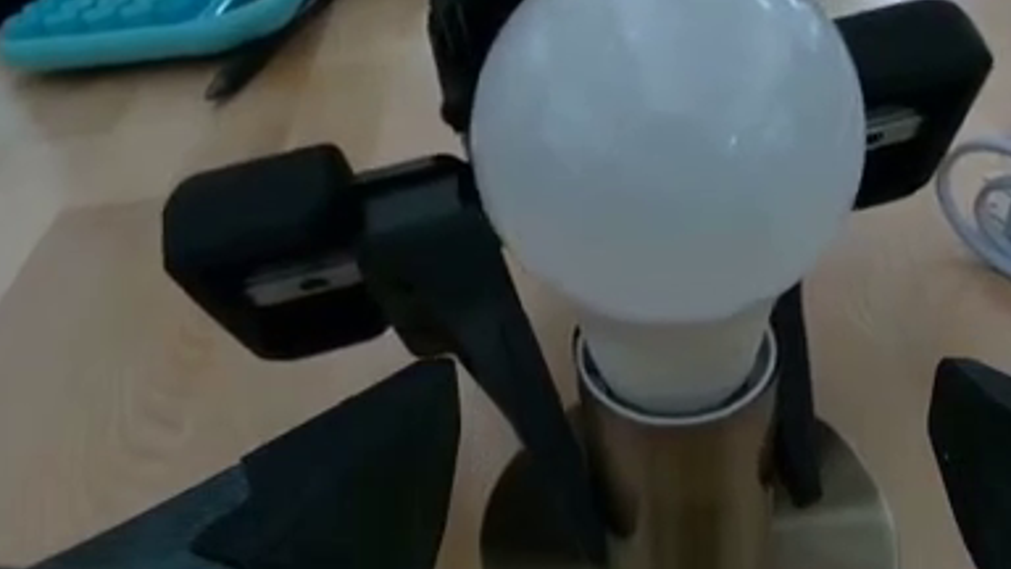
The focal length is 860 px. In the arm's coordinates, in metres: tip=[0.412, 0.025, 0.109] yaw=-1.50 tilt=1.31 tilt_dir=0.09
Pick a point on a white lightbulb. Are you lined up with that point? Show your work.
White lightbulb: at (667, 111)
Where the gripper would land if lowered vertically: below the picture
Offset right in the picture ≈ -0.002 m
Offset up in the picture ≈ 0.014 m
Picture right, in the arm's axes = (cos(yaw), sin(yaw)) = (cos(-1.50), sin(-1.50)) = (0.071, -0.997)
Picture up, in the arm's axes = (-sin(yaw), cos(yaw)) = (0.997, 0.071)
Move = offset right * picture right + offset up * picture up = -0.002 * (0.071, -0.997) + 0.014 * (0.997, 0.071) = (0.014, 0.003) m
Target = tip + move = (0.412, 0.025) + (0.014, 0.003) = (0.426, 0.028) m
Length of the move = sqrt(0.014^2 + 0.003^2) = 0.014 m
Lined up (within 0.02 m)? 0.014 < 0.02, so yes
